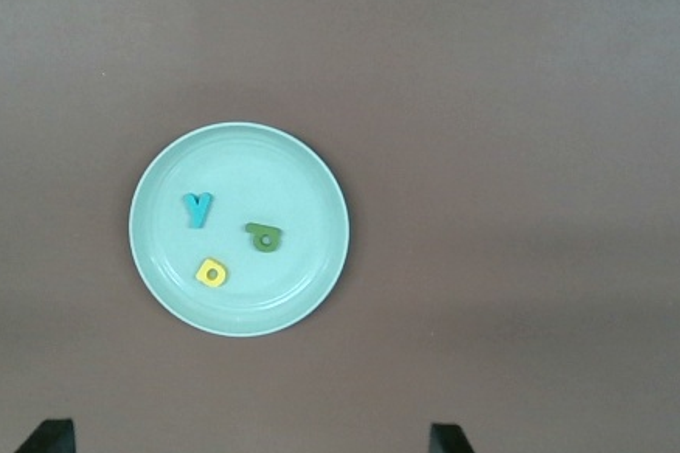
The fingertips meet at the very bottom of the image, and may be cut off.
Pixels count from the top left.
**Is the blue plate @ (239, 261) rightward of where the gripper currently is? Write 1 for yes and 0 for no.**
0

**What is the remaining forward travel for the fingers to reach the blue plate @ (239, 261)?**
15.9 inches

